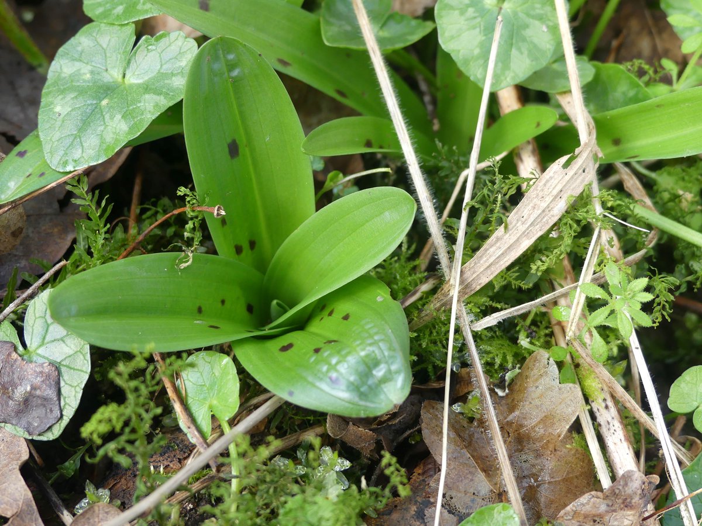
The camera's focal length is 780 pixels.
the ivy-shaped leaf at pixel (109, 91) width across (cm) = 2.9
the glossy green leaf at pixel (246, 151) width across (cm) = 2.7
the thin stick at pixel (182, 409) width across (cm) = 0.2
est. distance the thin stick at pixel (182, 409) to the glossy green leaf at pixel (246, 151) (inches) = 2.4
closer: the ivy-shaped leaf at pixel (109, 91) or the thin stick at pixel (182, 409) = thin stick
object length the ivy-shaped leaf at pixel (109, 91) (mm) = 44
